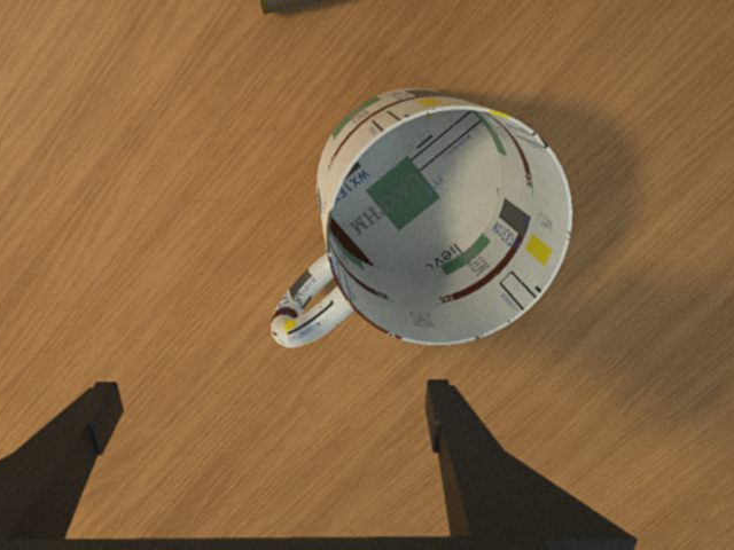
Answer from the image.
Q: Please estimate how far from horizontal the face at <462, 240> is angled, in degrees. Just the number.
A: 0
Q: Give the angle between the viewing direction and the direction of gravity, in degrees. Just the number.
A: 23
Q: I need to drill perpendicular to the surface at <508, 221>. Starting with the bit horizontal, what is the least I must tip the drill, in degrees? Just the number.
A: 0
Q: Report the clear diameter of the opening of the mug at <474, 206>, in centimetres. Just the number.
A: 8
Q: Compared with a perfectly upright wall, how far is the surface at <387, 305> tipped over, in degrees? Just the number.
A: 0
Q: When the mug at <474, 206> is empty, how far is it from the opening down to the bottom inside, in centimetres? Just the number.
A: 6
